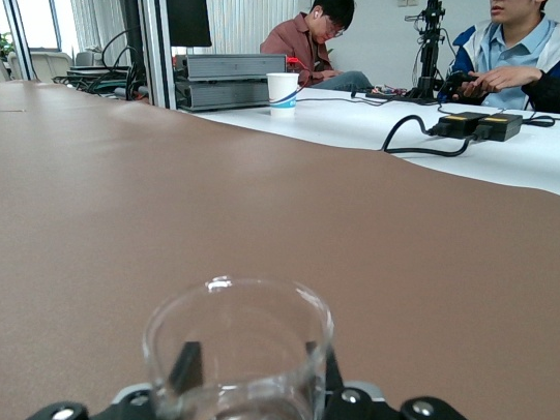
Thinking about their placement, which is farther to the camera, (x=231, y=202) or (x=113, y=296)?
(x=231, y=202)

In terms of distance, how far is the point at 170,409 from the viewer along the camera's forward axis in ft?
0.396

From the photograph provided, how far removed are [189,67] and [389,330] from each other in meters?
0.819

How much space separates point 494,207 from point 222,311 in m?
0.266

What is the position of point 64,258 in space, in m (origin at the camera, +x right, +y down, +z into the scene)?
(-0.138, 0.031, 0.255)

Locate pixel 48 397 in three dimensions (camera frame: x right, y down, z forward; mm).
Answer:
(-89, 73, 153)

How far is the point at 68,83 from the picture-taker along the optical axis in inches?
58.29

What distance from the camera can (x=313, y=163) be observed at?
463 millimetres

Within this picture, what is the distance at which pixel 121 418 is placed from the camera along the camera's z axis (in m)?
0.106

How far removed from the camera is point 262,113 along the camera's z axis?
2.954 ft

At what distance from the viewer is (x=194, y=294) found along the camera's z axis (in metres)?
0.187

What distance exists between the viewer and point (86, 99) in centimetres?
105.3

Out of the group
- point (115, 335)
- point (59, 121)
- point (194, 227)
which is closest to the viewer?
point (115, 335)

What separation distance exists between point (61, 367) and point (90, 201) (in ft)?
0.698

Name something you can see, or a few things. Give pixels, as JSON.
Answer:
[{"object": "glass", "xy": [240, 342]}]

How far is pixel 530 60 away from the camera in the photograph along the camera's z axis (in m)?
1.258

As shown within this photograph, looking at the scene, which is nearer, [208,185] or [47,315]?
[47,315]

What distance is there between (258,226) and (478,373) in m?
0.179
